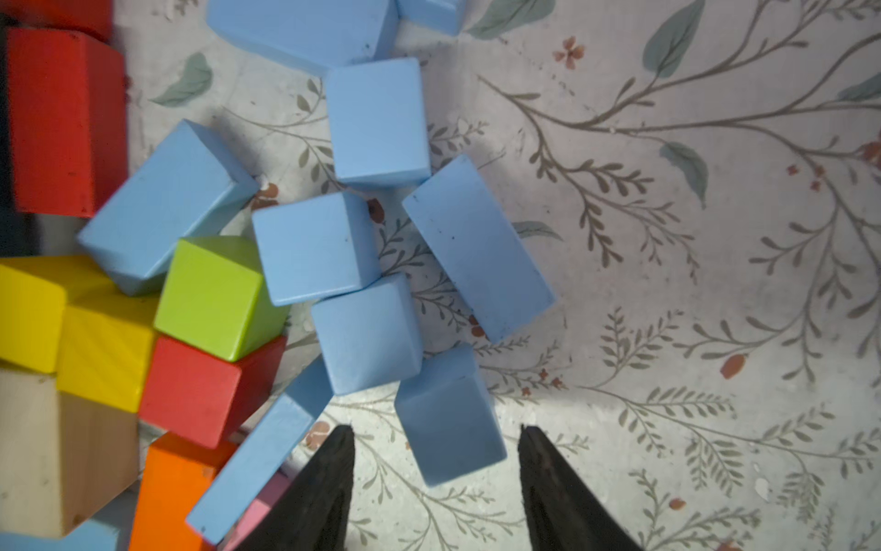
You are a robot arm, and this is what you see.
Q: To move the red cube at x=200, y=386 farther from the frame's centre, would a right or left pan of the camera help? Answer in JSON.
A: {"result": "right"}
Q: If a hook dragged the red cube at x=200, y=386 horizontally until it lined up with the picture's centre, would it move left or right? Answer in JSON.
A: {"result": "right"}
